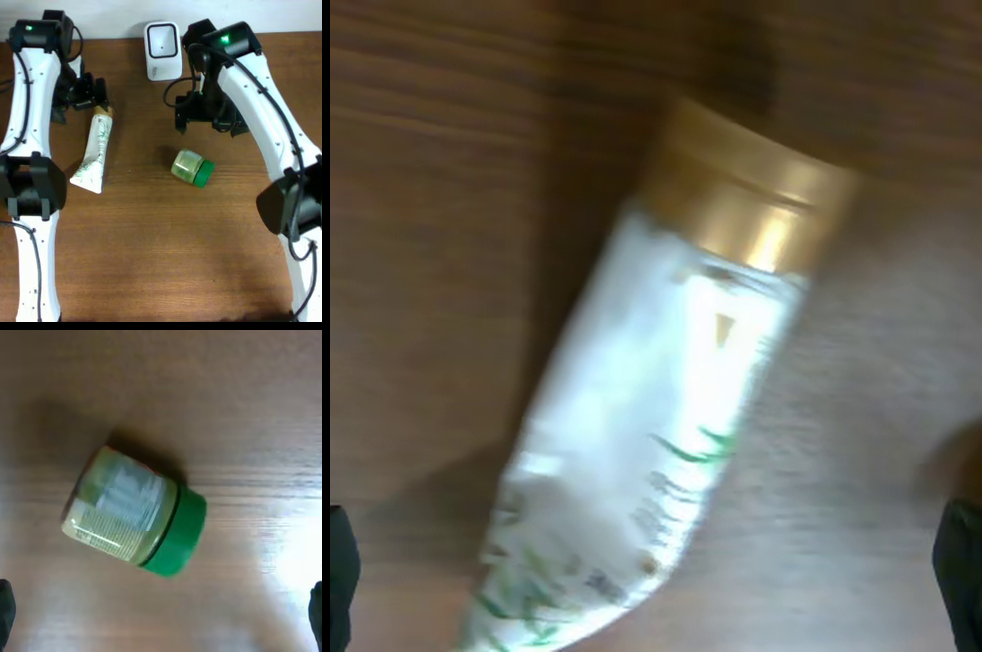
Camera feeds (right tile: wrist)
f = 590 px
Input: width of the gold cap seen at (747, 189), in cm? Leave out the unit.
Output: 2.6
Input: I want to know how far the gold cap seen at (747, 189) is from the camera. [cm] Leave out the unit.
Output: 12.2
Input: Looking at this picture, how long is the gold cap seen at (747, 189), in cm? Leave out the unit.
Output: 4.3
